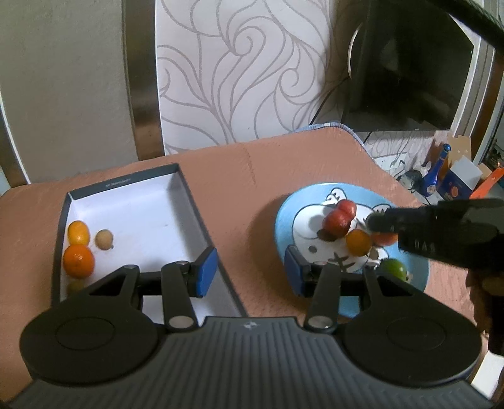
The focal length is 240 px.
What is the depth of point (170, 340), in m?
0.05
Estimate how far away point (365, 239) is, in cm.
25.0
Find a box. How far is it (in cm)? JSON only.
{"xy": [151, 215], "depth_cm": 29.1}
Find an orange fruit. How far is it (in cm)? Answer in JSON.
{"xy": [77, 256], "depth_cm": 19.2}
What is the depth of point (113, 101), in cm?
34.8
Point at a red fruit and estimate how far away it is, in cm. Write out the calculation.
Pixel: (336, 222)
Opposite edges: (330, 234), (344, 211)
Size in the image = √((344 - 330)² + (234 - 211)²) = 27 px
Actual size ≈ 3.3 cm
Distance = focal length × actual size / size in the image = 240 × 3.3 / 27 = 29.3 cm
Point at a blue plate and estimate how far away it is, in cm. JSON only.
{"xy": [301, 213], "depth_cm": 29.9}
